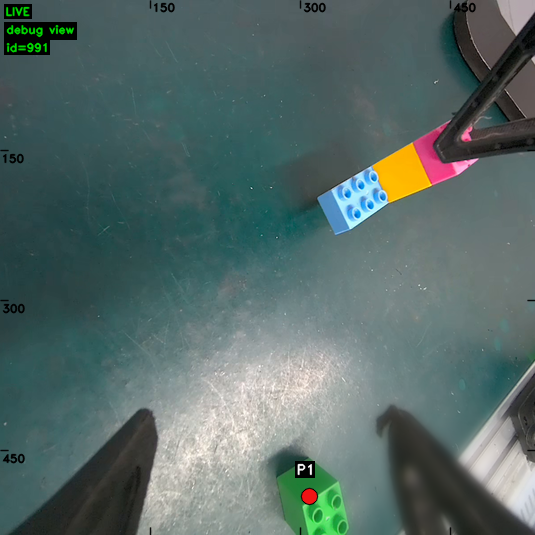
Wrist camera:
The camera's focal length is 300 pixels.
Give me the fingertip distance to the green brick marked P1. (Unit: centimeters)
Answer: approx 14.5 centimeters
